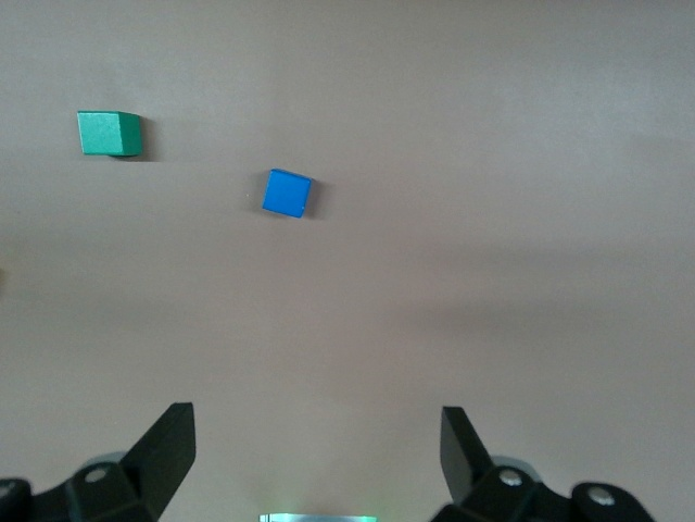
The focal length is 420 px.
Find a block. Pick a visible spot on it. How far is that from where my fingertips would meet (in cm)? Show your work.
Where the fingertips would meet: at (322, 415), depth: about 16.4 cm
Block: at (110, 133), depth: about 48.4 cm
Forward = object depth - fingertip depth = 48.4 - 16.4 = 32.0 cm
Right of the fingertips: about -26.8 cm
Down from the fingertips: about -21.0 cm
Straight-line distance = sqrt(forward^2 + right^2 + down^2) = sqrt(32.0^2 + (-26.8)^2 + (-21.0)^2) = 46.7 cm
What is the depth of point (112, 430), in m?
0.621
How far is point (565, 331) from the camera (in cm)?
60.8
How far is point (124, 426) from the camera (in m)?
0.621
